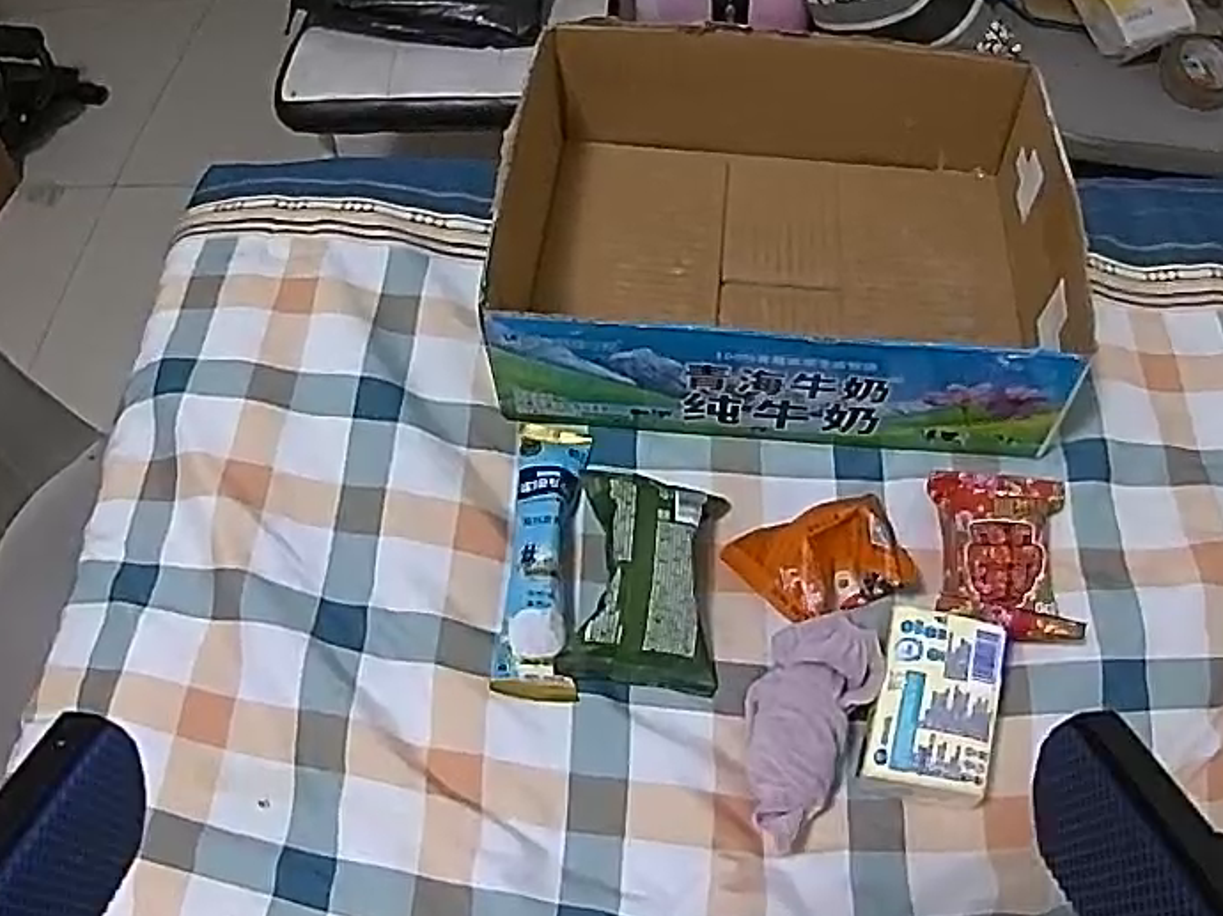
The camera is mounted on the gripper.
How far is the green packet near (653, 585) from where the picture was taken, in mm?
547
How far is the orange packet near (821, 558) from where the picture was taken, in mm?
563
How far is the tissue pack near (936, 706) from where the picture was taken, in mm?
497
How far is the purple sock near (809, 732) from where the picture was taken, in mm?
502
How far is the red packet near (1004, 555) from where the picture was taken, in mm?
560
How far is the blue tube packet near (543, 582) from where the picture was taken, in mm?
567
